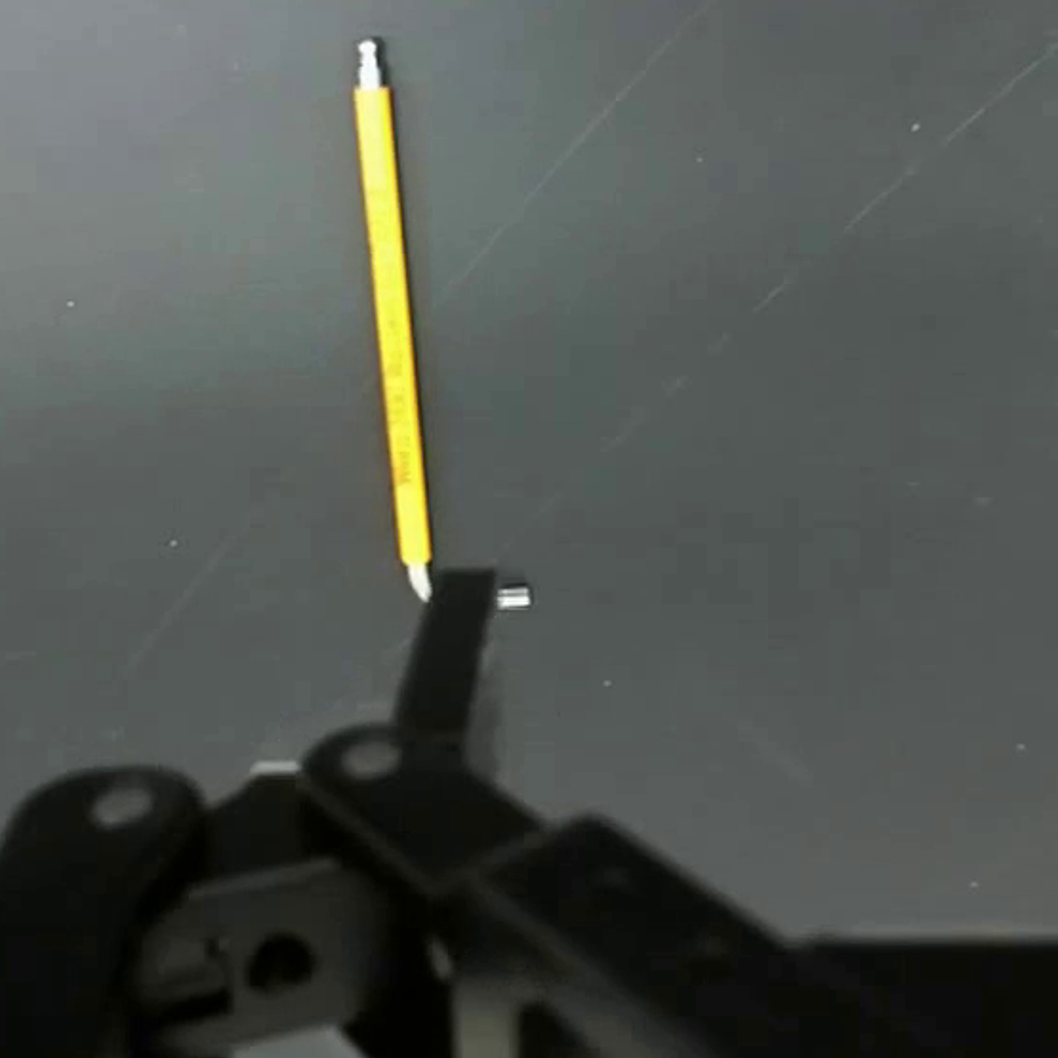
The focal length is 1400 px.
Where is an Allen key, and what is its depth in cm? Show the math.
Position in the image: (389, 319)
Edge pixels: (367, 38), (418, 596)
Span in the image = √((418 − 367)² + (596 − 38)²) = 560 px
Physical span ≈ 15.5 cm
Distance = focal length × physical span ÷ span in the image = 1400 × 15.5 ÷ 560 = 38.8 cm
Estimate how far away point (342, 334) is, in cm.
36.8
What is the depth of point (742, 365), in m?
0.38
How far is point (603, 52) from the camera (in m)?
0.34
